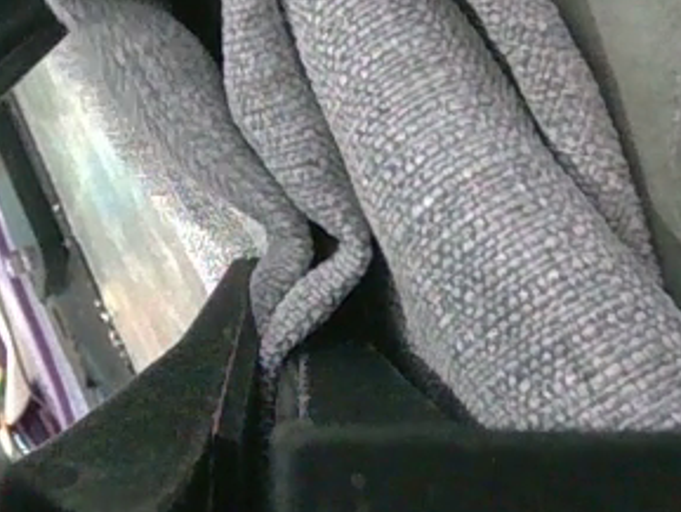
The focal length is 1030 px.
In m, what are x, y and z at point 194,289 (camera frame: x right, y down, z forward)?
(-0.034, 0.007, 0.242)

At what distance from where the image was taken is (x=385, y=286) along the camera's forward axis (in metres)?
0.10

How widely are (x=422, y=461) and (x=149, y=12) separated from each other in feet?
0.30

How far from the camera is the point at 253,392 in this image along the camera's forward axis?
0.09 m

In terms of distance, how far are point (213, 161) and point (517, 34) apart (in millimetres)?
40

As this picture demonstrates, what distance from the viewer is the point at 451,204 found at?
0.296 ft

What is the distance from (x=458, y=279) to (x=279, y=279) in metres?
0.03

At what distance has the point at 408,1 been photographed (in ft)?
0.30

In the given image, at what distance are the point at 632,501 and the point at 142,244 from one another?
0.25 m

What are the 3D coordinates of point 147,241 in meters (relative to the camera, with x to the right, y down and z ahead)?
(-0.050, -0.004, 0.266)

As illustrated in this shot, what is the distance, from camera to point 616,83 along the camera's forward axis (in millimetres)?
87

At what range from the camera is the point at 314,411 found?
0.09 metres

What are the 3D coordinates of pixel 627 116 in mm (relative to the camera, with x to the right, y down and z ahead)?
(25, -12, 88)

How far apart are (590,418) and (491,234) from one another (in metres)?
0.02

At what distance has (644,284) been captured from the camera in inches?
3.42

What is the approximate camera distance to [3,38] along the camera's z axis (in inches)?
4.52

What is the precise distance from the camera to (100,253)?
335mm
